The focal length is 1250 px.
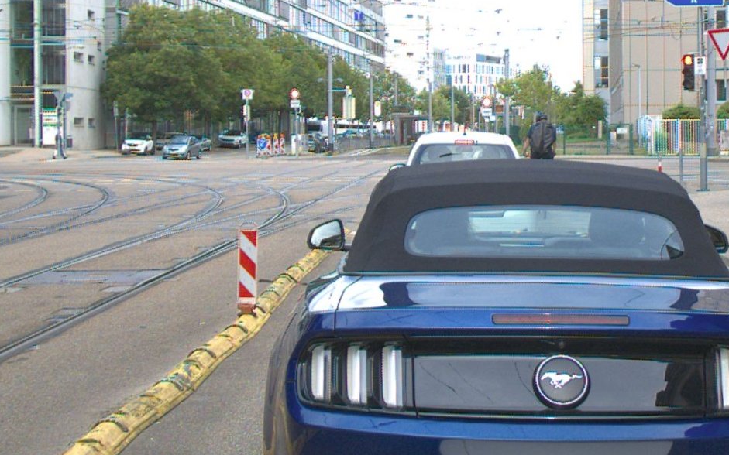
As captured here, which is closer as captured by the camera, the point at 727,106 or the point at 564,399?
the point at 564,399

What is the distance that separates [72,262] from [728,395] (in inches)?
494

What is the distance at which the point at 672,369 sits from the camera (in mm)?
3562

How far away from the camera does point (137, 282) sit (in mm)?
13092

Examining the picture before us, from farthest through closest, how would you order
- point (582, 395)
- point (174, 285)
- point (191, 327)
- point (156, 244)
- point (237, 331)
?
point (156, 244) > point (174, 285) > point (191, 327) > point (237, 331) > point (582, 395)

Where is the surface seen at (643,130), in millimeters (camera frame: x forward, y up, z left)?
(78071, 5851, -17701)

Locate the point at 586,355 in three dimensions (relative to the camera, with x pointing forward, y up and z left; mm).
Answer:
(3524, -347, -627)

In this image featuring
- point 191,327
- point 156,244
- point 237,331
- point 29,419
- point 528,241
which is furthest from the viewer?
point 156,244

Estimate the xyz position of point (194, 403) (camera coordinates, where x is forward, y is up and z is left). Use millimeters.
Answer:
(7279, -938, 941)

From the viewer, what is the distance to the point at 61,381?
7.97m

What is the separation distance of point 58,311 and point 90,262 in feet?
14.3

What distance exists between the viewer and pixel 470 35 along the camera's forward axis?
58813 mm

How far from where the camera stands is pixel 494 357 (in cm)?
361

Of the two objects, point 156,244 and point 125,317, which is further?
point 156,244

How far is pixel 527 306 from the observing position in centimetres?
366

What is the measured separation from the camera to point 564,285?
3.96 m

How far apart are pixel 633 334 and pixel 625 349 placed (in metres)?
0.06

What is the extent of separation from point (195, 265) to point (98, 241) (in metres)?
3.59

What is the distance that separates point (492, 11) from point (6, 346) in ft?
111

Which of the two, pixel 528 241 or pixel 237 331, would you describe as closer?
pixel 528 241

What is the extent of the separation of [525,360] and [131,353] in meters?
5.73

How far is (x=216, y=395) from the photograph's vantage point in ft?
24.9

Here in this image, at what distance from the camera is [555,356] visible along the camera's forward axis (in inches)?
140
